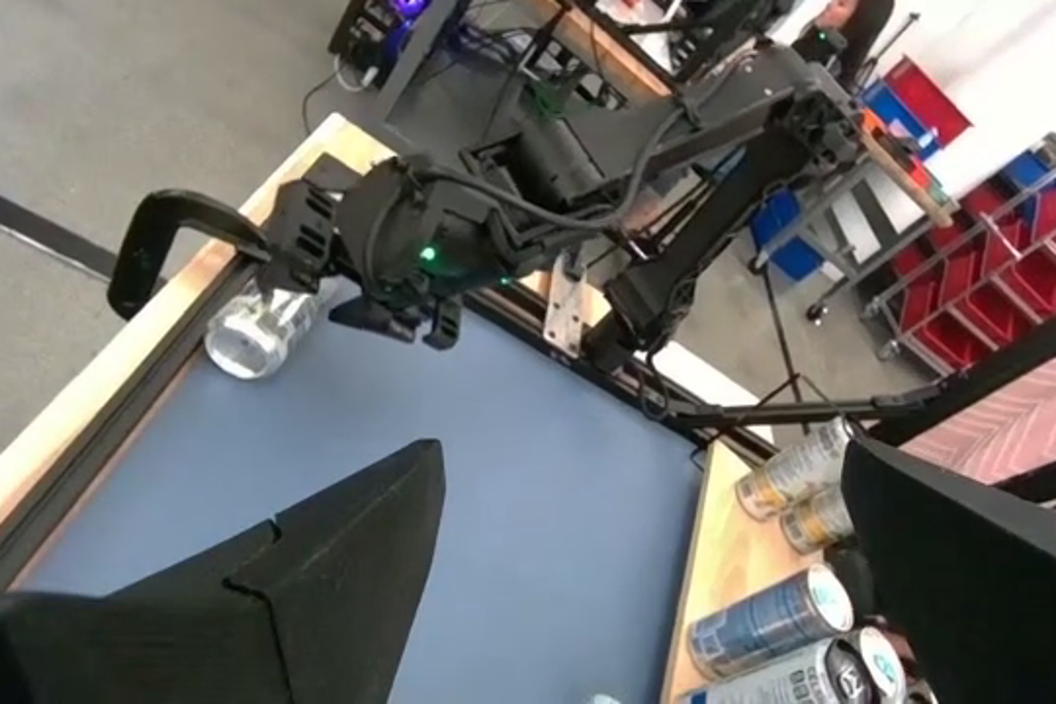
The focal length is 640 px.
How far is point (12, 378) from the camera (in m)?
1.042
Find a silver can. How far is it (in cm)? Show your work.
Position in the image: (818, 525)
Endpoints: (807, 501), (827, 544)
Apparent size = √((827 - 807)² + (544 - 501)²) = 47 px
Real size ≈ 4.9 cm
Distance = focal length · real size / apparent size = 640 · 4.9 / 47 = 66.7 cm
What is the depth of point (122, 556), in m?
0.377
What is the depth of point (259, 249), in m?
0.528
